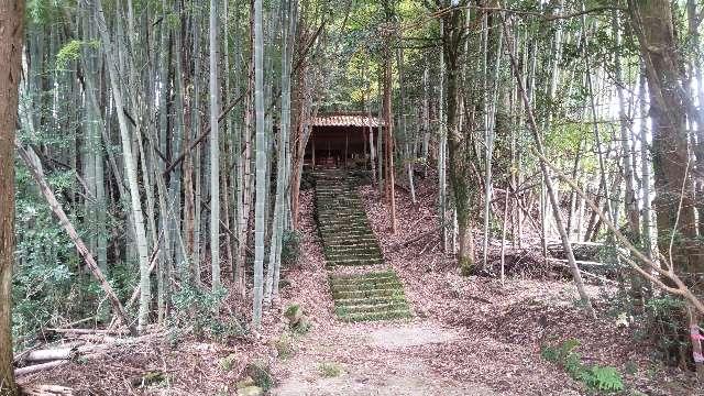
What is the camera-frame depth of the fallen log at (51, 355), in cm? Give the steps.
Opposite edges: (24, 358), (72, 352)
Physical size across the view ≈ 34.5 cm
Size in pixels = √((72 − 24)² + (358 − 352)²) = 48 px
Focal length ≈ 480 px
Distance = focal length × physical size / size in pixels = 480 × 34.5 / 48 = 345.0 cm
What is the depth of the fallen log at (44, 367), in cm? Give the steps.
Opposite edges: (14, 373), (67, 360)
Physical size across the view ≈ 36.6 cm
Size in pixels = √((67 − 14)² + (373 − 360)²) = 55 px
Distance = focal length × physical size / size in pixels = 480 × 36.6 / 55 = 319.4 cm
